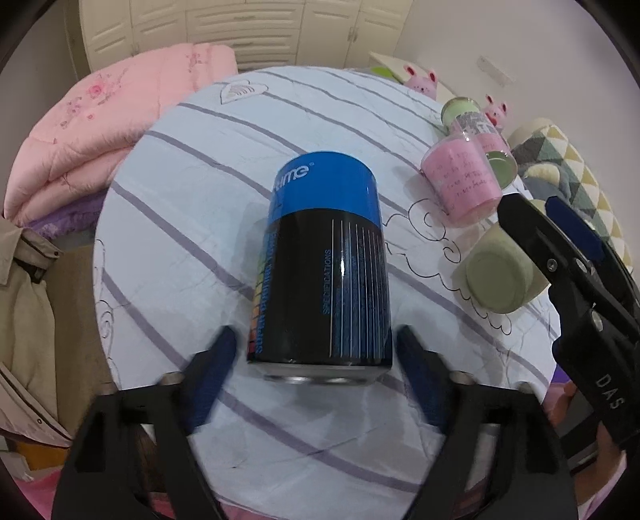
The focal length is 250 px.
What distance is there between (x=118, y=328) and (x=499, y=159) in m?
0.355

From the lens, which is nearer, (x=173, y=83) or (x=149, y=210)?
(x=149, y=210)

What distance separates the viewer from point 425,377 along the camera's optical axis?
0.071m

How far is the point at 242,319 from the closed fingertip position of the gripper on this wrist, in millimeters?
42

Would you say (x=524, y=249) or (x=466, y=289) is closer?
(x=524, y=249)

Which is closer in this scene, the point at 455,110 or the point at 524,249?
the point at 524,249

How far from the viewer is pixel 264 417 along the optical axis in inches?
4.37

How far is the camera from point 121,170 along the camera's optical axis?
171 millimetres

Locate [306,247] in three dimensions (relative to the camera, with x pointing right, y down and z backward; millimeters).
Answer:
(-3, -6, -92)

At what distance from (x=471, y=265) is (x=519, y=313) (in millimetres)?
85

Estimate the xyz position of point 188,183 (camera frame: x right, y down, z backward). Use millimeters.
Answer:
(-100, -63, -170)

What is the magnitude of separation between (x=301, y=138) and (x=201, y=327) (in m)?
0.183

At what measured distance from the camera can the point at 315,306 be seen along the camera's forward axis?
0.082 m

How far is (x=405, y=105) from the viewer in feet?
0.942

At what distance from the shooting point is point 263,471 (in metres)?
0.096

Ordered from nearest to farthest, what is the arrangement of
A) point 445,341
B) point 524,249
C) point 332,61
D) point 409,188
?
1. point 524,249
2. point 445,341
3. point 409,188
4. point 332,61

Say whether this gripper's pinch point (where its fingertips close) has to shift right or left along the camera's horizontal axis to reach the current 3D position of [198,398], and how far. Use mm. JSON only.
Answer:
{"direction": "left", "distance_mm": 37}

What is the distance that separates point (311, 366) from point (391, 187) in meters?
0.176

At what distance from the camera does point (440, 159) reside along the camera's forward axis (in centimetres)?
17.7

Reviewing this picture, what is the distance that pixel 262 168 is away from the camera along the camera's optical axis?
0.187 metres

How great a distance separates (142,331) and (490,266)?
23.4 centimetres

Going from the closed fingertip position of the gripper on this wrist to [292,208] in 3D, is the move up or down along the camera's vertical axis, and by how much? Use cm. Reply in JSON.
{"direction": "up", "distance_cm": 5.8}

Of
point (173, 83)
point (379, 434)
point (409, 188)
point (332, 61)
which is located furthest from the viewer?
point (332, 61)

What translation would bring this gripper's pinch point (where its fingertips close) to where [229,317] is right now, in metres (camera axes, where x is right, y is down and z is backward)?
(-0.049, -0.003, -0.003)

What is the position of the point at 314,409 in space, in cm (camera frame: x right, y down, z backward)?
(0.0, 7.9, -11.7)

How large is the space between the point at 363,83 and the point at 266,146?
0.762 ft

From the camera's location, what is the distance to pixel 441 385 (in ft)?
0.209
